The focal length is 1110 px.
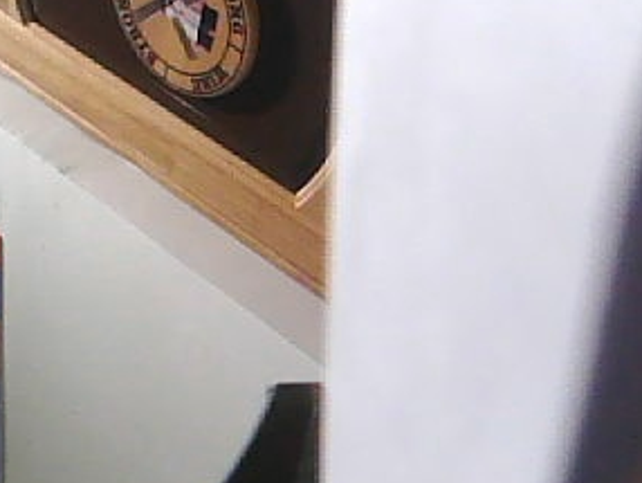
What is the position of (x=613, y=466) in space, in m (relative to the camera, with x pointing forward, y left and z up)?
(0.066, -0.017, -0.013)

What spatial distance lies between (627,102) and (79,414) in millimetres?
1402

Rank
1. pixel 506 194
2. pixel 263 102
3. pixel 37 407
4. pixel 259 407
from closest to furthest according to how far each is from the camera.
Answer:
pixel 506 194
pixel 263 102
pixel 259 407
pixel 37 407

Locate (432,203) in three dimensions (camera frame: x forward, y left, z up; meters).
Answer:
(0.061, -0.006, 0.002)

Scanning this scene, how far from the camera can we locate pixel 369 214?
0.216 ft

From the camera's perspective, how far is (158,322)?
46.77 inches

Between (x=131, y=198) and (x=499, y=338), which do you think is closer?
(x=499, y=338)

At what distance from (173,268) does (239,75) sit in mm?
273

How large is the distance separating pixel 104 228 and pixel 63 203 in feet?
0.206

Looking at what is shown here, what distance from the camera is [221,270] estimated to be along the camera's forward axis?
109.4 centimetres

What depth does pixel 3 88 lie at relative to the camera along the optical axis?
1.230 meters

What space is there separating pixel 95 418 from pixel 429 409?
1.337 meters

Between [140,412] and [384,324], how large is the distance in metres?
1.265

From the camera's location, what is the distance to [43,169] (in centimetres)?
119.5

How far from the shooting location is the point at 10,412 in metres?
1.526

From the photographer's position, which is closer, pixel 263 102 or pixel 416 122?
pixel 416 122

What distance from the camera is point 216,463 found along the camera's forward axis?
1243mm

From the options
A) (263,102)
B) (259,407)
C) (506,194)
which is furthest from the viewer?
(259,407)

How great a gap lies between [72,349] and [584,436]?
131.5cm

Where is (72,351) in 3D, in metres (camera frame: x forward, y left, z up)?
(1.338, 0.296, -0.131)

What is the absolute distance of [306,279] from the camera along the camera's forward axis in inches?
39.69

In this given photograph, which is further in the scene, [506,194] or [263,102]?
[263,102]

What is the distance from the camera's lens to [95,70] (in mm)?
1064
